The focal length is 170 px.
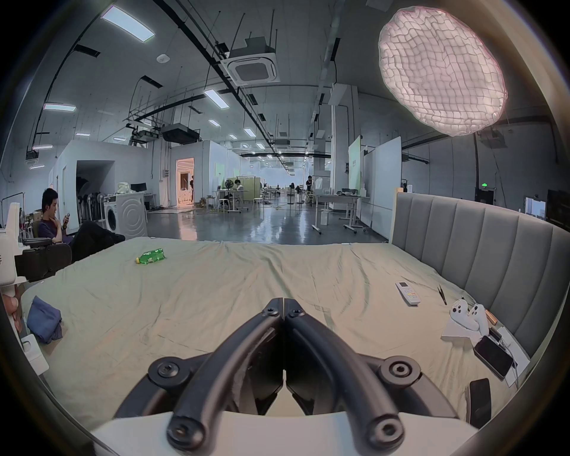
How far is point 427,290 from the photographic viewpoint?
1.516ft

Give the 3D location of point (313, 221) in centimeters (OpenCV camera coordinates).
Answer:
(71.7, -17.1, 430.2)

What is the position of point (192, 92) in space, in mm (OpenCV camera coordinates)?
(-3230, -4720, 4013)

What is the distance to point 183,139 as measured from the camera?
5.791 m

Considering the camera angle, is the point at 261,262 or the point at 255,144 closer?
the point at 261,262

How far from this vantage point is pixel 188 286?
0.520 m

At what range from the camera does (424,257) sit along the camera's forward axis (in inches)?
26.11

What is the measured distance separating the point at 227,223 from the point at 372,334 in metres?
4.057

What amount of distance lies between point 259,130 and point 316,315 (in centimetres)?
841.1

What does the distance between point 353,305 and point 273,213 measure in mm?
4990

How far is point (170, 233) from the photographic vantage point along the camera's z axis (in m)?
3.100

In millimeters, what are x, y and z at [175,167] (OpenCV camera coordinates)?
(-5041, -2768, 6359)

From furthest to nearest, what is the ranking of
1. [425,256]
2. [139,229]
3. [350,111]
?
[350,111] → [139,229] → [425,256]

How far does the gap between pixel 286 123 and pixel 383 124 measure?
4.629 m

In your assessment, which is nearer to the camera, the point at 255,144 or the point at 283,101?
the point at 283,101

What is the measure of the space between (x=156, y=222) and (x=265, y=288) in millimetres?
5157

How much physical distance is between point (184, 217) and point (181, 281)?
5.043m

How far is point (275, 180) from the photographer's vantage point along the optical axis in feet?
24.051

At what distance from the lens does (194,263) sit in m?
0.708

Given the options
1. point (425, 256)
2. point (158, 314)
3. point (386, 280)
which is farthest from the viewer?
point (425, 256)

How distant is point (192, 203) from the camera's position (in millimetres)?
6923

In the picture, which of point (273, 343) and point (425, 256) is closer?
point (273, 343)

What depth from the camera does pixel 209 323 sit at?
0.370 metres
